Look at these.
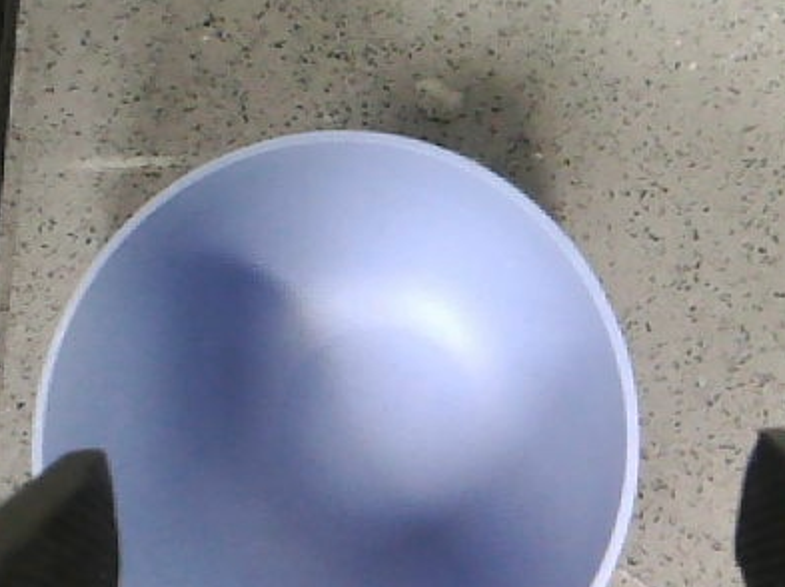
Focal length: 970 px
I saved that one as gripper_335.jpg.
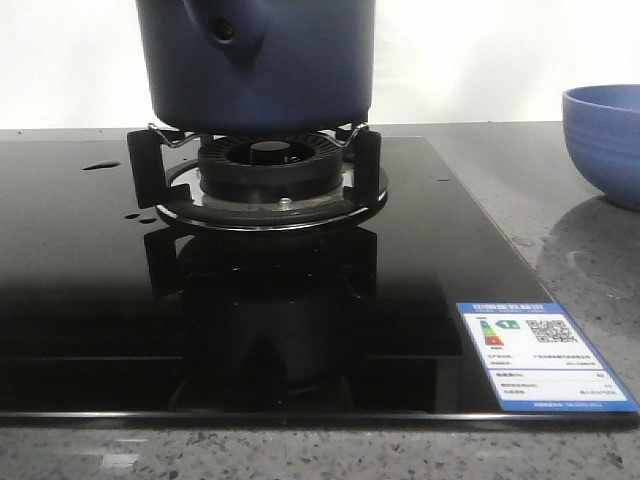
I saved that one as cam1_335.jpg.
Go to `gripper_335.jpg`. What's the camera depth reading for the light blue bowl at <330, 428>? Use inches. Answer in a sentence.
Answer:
The light blue bowl at <330, 428> is at a depth of 11.9 inches.
